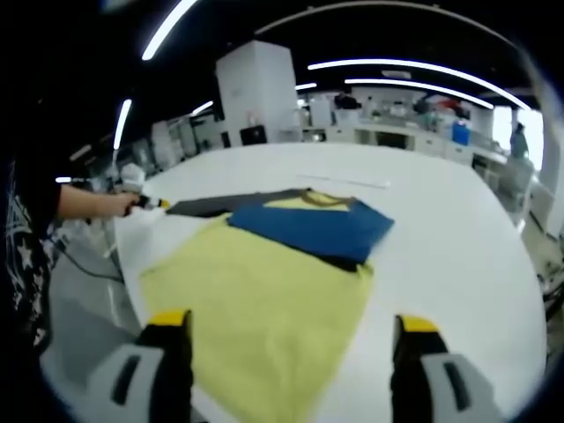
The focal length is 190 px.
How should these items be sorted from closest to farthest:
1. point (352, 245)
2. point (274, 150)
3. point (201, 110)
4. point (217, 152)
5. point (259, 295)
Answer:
point (259, 295) < point (352, 245) < point (274, 150) < point (217, 152) < point (201, 110)

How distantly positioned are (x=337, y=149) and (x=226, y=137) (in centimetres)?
291.7

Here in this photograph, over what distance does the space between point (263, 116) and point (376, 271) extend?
288.0cm

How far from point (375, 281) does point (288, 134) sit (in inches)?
122.82

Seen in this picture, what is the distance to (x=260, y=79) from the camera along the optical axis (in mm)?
2122

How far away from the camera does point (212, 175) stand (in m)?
0.790

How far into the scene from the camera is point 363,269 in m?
0.232

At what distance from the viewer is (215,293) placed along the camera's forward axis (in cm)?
23.9

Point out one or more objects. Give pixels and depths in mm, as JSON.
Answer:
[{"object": "blue sleeve", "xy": [308, 231], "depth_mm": 322}, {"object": "black sleeve", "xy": [229, 203], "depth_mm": 479}]

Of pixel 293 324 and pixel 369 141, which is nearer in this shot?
pixel 293 324

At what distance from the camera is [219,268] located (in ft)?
0.917

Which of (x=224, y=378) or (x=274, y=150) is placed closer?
(x=224, y=378)

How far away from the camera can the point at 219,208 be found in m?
0.457

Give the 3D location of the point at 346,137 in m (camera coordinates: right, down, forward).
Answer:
(0.739, -1.174, 2.110)

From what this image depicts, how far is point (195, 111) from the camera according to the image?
4.372 metres

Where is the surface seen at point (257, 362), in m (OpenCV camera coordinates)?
(-0.033, 0.138, 0.152)

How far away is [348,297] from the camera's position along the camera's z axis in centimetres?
20.5

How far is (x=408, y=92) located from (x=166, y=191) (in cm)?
668.0
